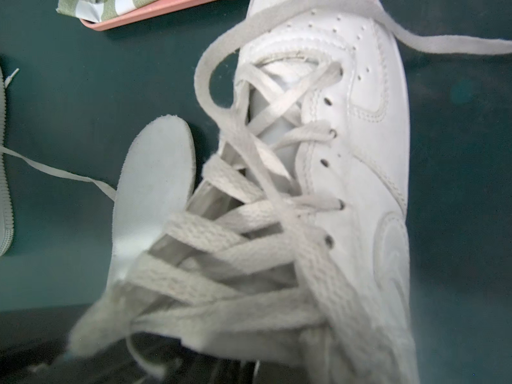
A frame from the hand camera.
**Question:** What side-to-side motion aligns the claw with the shoe at (298,187)?
**Answer:** right 0.009 metres

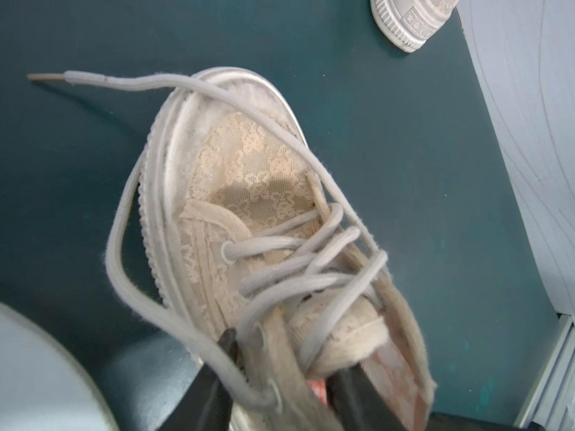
**Question:** What side-to-side motion aligns the claw with the shoe at (408,20)?
**Answer:** right 0.122 metres

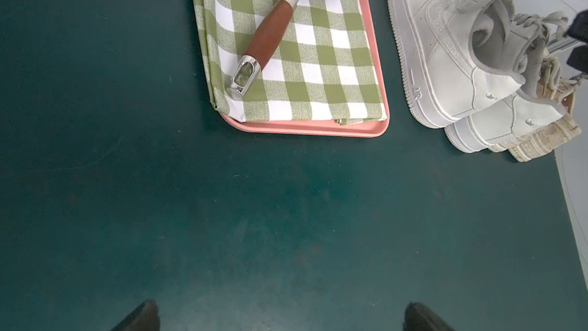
**Question:** What side-to-side motion aligns the claw with the shoe at (451,10)?
**Answer:** right 0.207 metres

